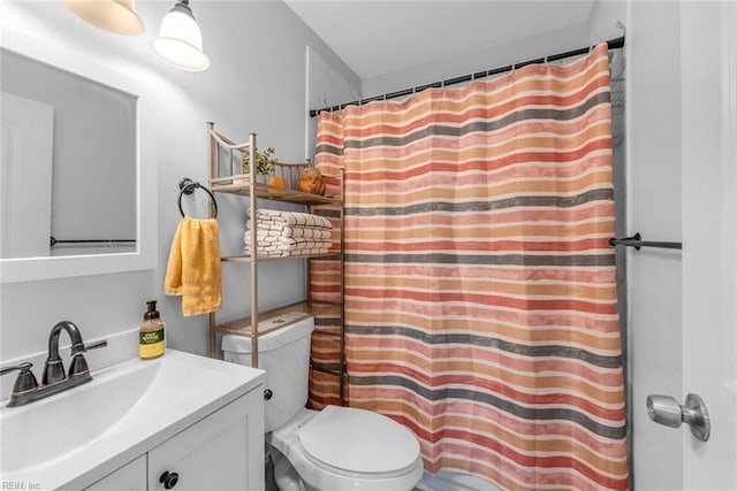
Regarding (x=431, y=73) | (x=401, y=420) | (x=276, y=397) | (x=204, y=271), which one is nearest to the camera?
(x=204, y=271)

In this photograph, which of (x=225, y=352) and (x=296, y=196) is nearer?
(x=225, y=352)

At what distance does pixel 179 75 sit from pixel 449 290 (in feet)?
4.70

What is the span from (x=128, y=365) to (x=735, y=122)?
4.65ft

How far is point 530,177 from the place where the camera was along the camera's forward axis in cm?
127

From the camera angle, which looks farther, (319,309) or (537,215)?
(319,309)

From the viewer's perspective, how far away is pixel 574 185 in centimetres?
123

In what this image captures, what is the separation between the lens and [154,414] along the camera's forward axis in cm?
69

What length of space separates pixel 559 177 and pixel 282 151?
1.32 meters

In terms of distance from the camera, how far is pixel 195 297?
1014mm

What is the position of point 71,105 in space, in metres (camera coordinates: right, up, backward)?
(-0.84, 0.40, -0.86)

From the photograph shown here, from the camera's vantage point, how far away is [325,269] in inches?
68.9

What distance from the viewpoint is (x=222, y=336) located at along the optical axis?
1214mm

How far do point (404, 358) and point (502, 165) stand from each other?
1.05 metres

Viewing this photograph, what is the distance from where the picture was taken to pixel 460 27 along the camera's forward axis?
5.83 feet

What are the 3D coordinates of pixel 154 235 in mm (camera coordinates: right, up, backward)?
(-725, 35, -1023)

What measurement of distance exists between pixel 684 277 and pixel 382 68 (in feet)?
7.29

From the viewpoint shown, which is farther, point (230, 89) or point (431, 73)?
point (431, 73)

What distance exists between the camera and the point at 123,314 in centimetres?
96

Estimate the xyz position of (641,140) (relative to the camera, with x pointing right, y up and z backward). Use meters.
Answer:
(0.96, 0.37, -1.06)

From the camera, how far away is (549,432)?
127cm

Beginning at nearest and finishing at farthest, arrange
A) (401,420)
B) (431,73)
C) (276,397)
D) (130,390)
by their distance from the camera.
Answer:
(130,390) < (276,397) < (401,420) < (431,73)

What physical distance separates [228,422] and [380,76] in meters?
2.36
